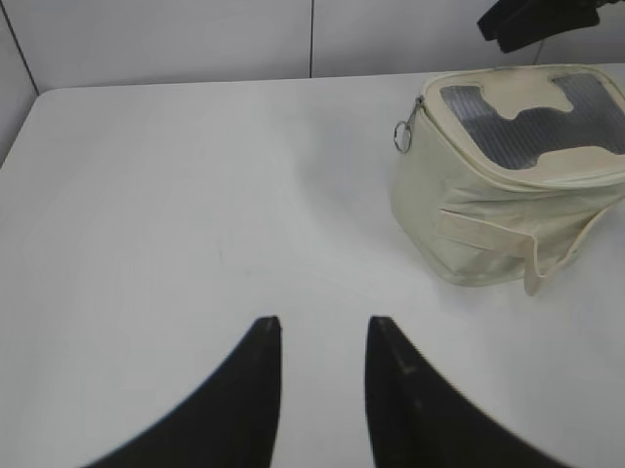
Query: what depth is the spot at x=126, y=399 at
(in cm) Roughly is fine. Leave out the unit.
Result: 36
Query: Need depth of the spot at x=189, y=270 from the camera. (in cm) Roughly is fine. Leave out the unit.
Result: 44
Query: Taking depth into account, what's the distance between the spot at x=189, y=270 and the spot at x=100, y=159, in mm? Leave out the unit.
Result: 207
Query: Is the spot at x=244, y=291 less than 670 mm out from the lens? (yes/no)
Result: Yes
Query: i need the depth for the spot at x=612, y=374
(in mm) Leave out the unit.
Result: 376
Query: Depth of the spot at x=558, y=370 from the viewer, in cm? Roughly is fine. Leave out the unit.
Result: 38
